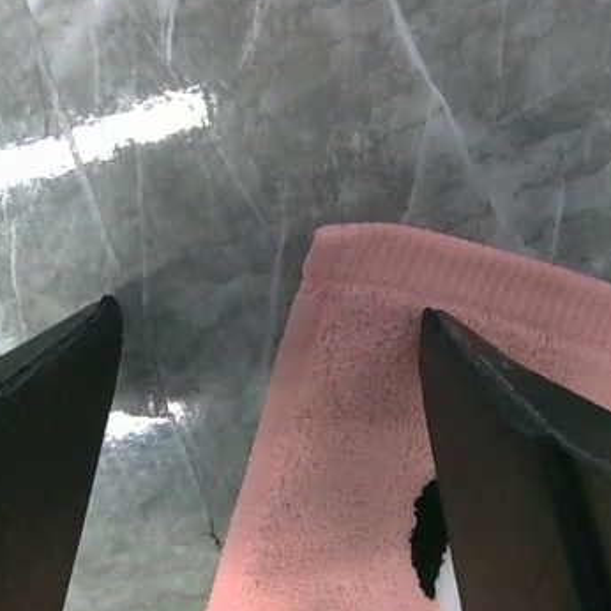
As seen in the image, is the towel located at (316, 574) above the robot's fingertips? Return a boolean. False
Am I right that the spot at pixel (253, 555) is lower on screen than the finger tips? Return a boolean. True
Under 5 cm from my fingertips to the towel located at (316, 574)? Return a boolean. False
